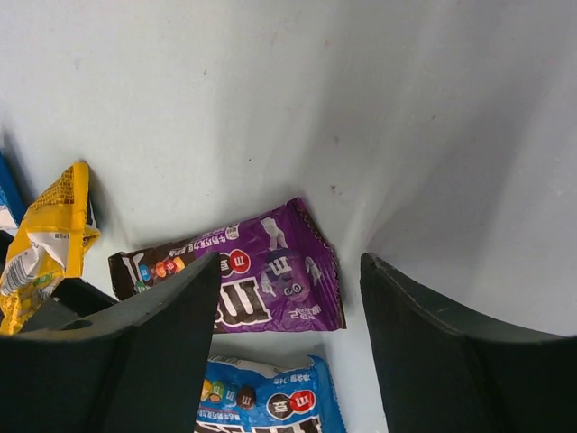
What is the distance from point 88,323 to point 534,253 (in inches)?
5.43

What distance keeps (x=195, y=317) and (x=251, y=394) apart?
8.3 centimetres

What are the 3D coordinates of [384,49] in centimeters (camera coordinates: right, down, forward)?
(3.2, -5.8, 12.0)

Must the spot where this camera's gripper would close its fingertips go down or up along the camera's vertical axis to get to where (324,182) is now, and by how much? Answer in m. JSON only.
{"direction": "up", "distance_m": 0.032}

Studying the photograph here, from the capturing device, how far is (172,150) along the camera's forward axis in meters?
0.175

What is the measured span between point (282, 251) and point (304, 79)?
71 millimetres

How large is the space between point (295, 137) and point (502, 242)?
8.8cm

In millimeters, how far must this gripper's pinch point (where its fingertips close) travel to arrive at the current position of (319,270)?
16

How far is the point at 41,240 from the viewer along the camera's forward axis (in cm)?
19.1

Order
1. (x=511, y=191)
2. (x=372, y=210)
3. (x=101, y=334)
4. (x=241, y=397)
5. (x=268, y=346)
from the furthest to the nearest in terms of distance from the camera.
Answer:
(x=268, y=346) → (x=241, y=397) → (x=372, y=210) → (x=511, y=191) → (x=101, y=334)

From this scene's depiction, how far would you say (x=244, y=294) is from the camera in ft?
0.549

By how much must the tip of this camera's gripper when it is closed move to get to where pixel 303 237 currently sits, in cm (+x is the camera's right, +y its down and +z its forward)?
(0.6, -0.9, 0.5)

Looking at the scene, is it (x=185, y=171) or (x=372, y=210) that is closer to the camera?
(x=372, y=210)

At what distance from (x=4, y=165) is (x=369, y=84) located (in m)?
0.242

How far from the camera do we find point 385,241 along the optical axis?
0.145 m

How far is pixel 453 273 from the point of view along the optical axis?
137mm

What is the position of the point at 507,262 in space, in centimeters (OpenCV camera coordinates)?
(7.8, 1.6, 12.7)

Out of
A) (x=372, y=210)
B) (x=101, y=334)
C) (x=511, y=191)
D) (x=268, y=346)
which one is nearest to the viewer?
(x=101, y=334)

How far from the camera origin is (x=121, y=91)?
0.176 meters

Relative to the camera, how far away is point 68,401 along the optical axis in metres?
0.055

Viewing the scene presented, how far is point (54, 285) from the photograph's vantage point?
0.238 meters

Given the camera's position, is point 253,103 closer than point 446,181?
No

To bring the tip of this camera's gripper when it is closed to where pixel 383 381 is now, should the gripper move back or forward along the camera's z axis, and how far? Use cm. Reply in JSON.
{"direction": "back", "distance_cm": 3.5}

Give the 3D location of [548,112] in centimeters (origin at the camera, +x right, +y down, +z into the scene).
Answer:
(7.9, -3.3, 10.7)

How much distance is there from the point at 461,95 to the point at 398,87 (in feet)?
0.068

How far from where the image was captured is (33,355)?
1.81 inches
